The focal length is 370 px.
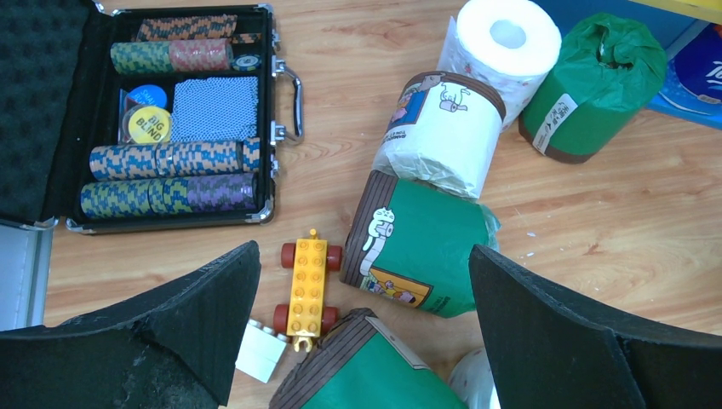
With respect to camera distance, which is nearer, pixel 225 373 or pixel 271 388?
pixel 225 373

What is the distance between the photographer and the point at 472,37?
1.215 feet

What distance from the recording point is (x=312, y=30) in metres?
0.517

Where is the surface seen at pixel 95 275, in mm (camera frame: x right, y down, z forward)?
(-289, 72, 387)

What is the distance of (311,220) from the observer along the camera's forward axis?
1.370ft

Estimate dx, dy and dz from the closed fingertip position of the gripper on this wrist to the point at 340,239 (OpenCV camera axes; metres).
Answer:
(-0.028, 0.018, 0.261)

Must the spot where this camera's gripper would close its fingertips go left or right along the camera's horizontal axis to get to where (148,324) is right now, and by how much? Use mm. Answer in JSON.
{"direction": "left", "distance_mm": 41}

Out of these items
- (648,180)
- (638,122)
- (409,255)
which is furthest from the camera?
(638,122)

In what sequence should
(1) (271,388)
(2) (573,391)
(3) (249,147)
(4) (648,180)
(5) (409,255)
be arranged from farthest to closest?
(4) (648,180) → (3) (249,147) → (1) (271,388) → (5) (409,255) → (2) (573,391)

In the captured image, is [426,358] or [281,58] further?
[281,58]

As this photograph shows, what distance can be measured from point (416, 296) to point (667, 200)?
355 millimetres

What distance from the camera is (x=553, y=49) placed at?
0.368 m

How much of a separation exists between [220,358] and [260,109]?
370 mm

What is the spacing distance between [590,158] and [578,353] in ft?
1.510

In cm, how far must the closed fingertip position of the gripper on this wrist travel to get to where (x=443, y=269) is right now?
17.2

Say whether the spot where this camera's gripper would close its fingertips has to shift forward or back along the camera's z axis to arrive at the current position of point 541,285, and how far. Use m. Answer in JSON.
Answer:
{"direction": "back", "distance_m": 0.048}

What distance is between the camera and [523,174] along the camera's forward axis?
449mm

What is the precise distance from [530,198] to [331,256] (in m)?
0.246

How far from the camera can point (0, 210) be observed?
0.332m

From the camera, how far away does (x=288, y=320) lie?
359 mm

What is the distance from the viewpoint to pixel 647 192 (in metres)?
0.446

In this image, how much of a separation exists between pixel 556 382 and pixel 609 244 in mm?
410

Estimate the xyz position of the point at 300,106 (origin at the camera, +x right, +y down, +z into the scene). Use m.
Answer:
(-0.085, -0.127, 0.460)

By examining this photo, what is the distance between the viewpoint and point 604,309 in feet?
0.281

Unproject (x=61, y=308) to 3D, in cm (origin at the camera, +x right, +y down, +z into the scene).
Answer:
(-31.5, 10.3, 37.5)

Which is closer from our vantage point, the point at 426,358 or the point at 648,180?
the point at 426,358

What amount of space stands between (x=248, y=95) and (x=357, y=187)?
0.571 feet
